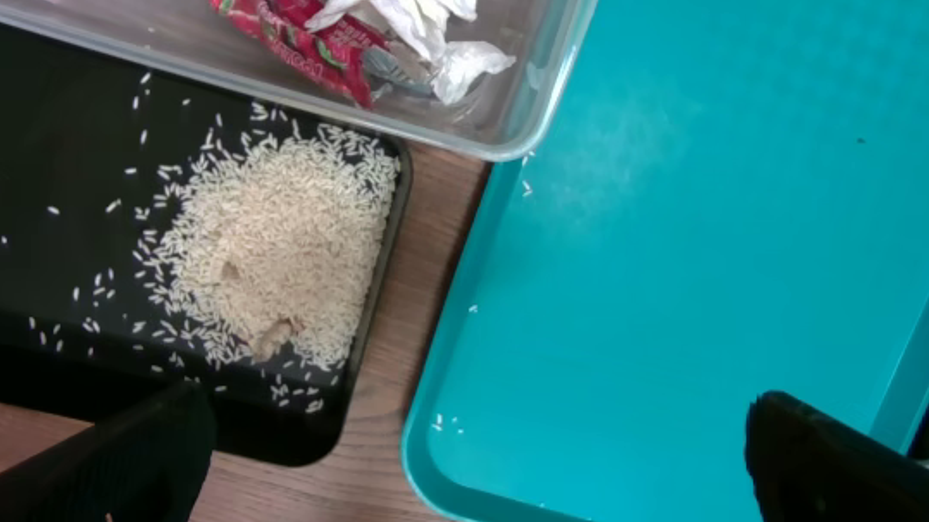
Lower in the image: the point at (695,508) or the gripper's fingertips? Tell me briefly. The point at (695,508) is lower in the image.
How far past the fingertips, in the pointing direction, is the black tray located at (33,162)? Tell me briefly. 20.9 centimeters along the approach axis.
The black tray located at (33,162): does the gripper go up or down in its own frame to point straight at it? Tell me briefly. The gripper should go down.
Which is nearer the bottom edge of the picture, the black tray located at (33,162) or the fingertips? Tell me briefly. The fingertips are nearer the bottom of the picture than the black tray located at (33,162).
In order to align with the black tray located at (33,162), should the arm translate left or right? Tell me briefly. Left!
